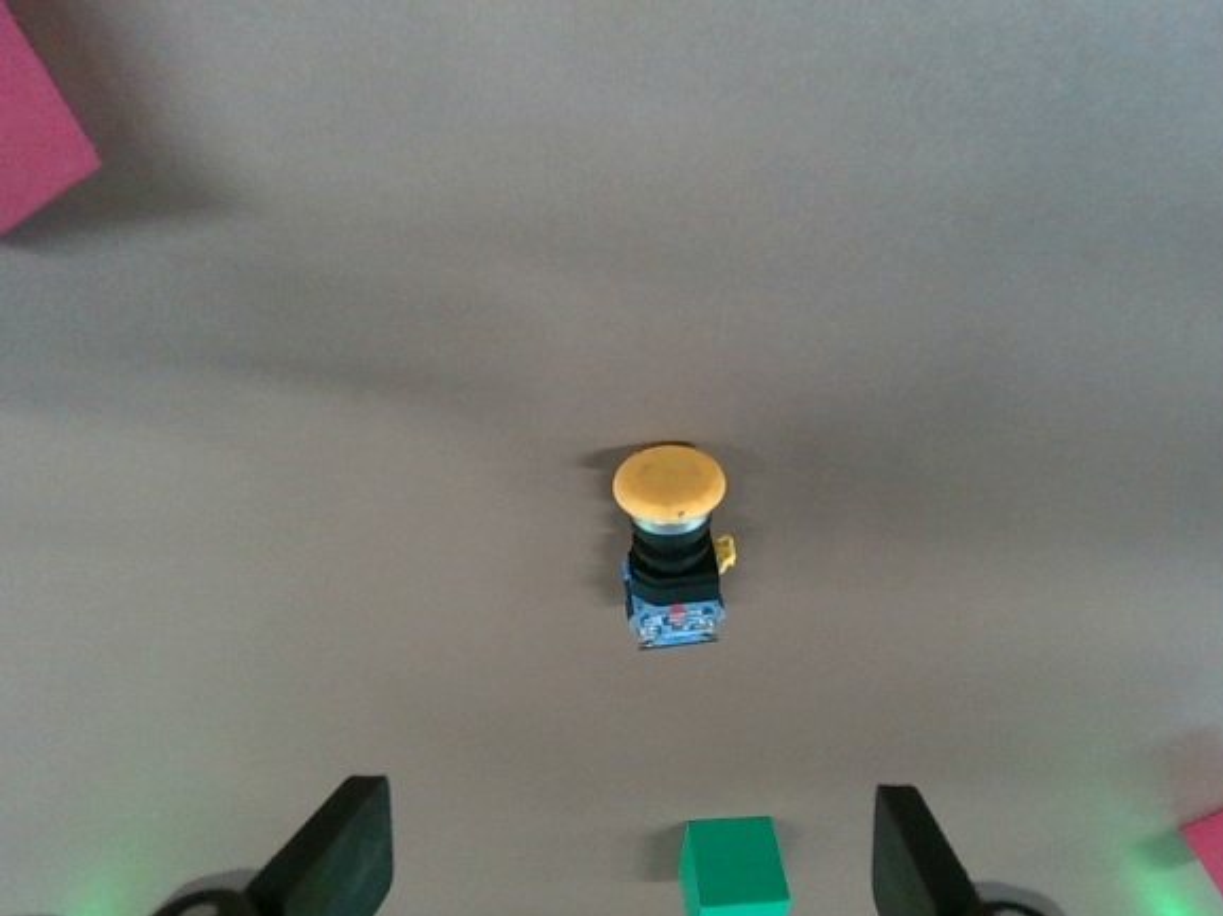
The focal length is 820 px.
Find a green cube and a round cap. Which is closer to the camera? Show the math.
Green cube: pixel (736, 895), depth ≈ 42.6 cm
Round cap: pixel (666, 482), depth ≈ 28.1 cm
Comparison: 28.1 < 42.6
Closer to the camera: round cap
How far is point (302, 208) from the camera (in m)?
0.23
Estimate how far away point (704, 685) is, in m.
0.38
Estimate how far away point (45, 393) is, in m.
0.25
